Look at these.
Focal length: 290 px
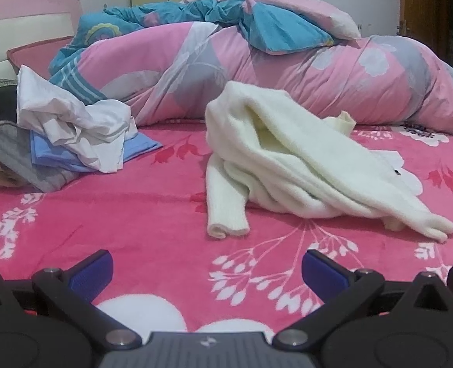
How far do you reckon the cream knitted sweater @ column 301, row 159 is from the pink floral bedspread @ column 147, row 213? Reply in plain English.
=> My estimate is 23.0 centimetres.
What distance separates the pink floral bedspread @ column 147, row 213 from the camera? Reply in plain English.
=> Its depth is about 39.7 centimetres.
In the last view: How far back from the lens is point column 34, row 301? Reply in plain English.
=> Around 7.7 centimetres.
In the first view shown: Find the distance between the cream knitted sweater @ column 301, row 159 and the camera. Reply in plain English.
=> That's 40.4 centimetres.
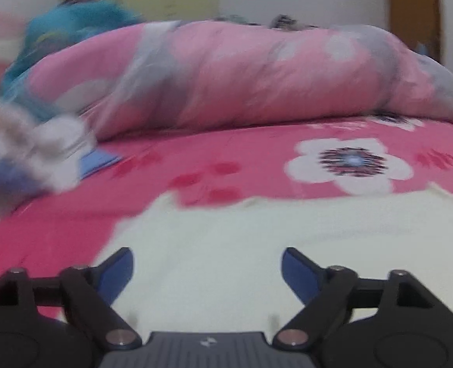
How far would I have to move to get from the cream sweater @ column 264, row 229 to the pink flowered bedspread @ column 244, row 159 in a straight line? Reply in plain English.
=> Best guess: 24.8 centimetres.
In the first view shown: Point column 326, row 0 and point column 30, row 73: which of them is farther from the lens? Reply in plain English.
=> Point column 326, row 0 is the farther one.
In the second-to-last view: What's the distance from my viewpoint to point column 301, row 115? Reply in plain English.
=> Its depth is about 44.1 centimetres.
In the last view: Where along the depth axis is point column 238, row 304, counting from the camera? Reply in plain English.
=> The camera is 19.1 centimetres from point column 238, row 304.
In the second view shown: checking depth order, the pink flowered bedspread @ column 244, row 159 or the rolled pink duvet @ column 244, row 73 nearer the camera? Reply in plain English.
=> Should be the pink flowered bedspread.
